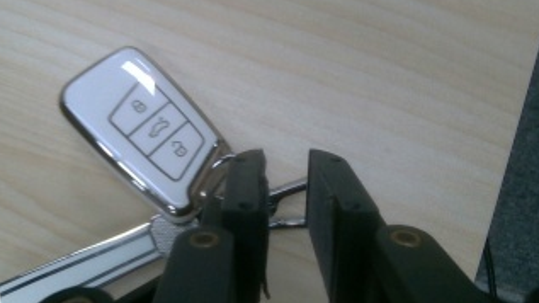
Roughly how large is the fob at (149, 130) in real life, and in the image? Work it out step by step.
True size ≈ 6.0 cm
Edges: (89, 70), (209, 191)
Size in pixels = √((209 - 89)² + (191 - 70)²) = 170 px
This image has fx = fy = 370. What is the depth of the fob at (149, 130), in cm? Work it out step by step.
Depth = focal length × true size / size in pixels = 370 × 6.0 / 170 = 13.1 cm
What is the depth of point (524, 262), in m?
0.77
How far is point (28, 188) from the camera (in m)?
0.15
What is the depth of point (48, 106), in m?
0.15
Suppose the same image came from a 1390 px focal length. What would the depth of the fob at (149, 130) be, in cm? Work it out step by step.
Depth = focal length × true size / size in pixels = 1390 × 6.0 / 170 = 49.1 cm
